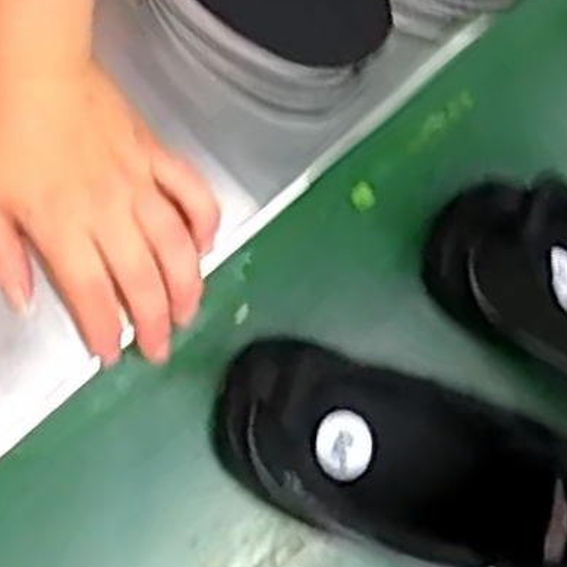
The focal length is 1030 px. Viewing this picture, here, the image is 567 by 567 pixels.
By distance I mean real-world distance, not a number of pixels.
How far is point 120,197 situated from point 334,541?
176 mm

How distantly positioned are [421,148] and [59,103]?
0.188 metres

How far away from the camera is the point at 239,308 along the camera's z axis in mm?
485

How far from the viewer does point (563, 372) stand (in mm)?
468

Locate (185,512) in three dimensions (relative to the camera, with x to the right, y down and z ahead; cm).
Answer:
(-4.4, 9.7, 46.3)

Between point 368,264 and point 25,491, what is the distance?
188mm

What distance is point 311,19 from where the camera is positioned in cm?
41.7

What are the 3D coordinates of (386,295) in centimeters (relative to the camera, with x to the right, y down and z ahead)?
(4.7, 0.4, 49.9)

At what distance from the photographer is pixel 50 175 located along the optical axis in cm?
40.9

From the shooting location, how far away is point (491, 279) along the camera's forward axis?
1.496 feet

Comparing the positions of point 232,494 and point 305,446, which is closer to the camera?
point 305,446

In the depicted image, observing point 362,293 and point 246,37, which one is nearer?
point 246,37

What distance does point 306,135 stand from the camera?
1.779 feet

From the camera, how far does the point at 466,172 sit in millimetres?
517

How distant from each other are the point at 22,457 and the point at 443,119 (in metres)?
0.254

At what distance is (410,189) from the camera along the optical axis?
1.667 feet

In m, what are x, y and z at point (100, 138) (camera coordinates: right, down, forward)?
(-0.076, -0.060, 0.423)

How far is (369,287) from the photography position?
1.637ft

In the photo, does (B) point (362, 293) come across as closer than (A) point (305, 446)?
No

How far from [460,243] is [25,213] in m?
0.189
